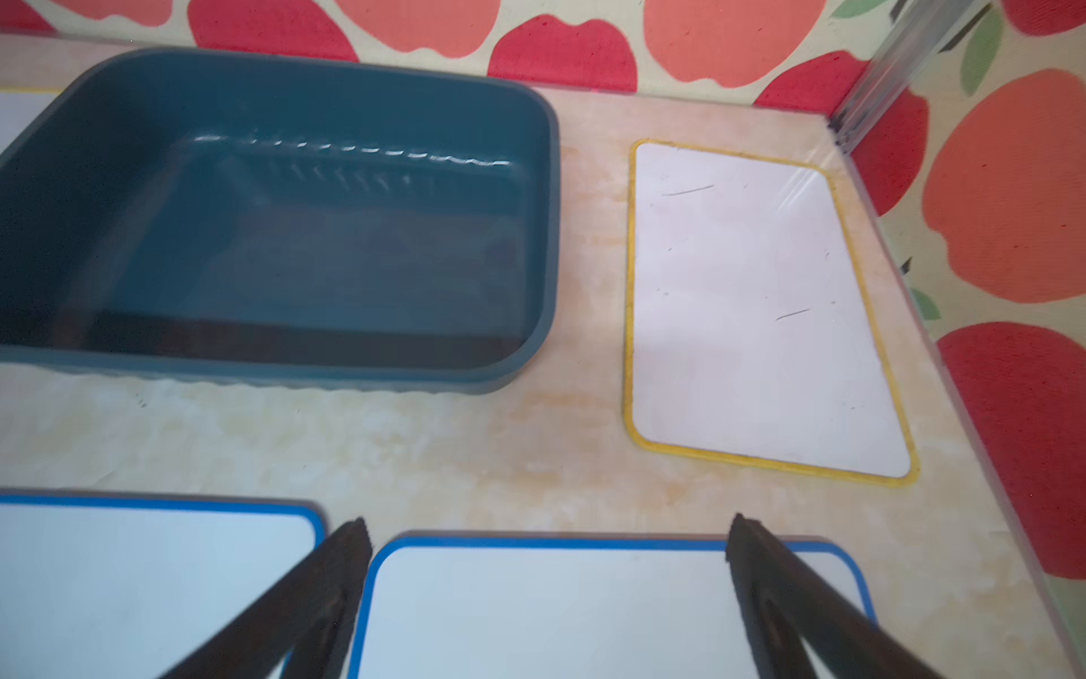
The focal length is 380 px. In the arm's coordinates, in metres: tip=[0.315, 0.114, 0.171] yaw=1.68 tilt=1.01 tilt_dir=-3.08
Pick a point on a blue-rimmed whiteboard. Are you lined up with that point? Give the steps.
Blue-rimmed whiteboard: pixel (473, 606)
Spot straight below the gripper: (524, 565)
Gap right in the image ≈ -0.028 m
Gap up in the image ≈ -0.020 m
Image right, in the arm's axes = (cos(yaw), sin(yaw)) = (cos(1.68), sin(1.68)) = (-0.109, 0.994)
Image up, in the arm's axes = (-sin(yaw), cos(yaw)) = (-0.994, -0.109)
Move = gap right · image right + gap up · image up = -0.028 · (-0.109, 0.994) + (-0.020) · (-0.994, -0.109) = (0.023, -0.026) m
Target = tip + move = (0.315, 0.114) + (0.023, -0.026) = (0.338, 0.088) m
Length of the move = √(0.023² + (-0.026)²) = 0.035 m
Lined up (within 0.02 m)? 0.035 ≥ 0.02, so no
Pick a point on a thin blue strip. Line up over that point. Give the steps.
Thin blue strip: pixel (413, 541)
Spot straight below the gripper: (524, 565)
Gap right in the image ≈ -0.068 m
Gap up in the image ≈ 0.011 m
Image right, in the arm's axes = (cos(yaw), sin(yaw)) = (cos(1.68), sin(1.68)) = (-0.109, 0.994)
Image up, in the arm's axes = (-sin(yaw), cos(yaw)) = (-0.994, -0.109)
Move = gap right · image right + gap up · image up = -0.068 · (-0.109, 0.994) + 0.011 · (-0.994, -0.109) = (-0.004, -0.069) m
Target = tip + move = (0.315, 0.114) + (-0.004, -0.069) = (0.311, 0.045) m
Length of the move = √((-0.004)² + (-0.069)²) = 0.069 m
Lined up before moving (within 0.02 m)? 0.069 ≥ 0.02, so no
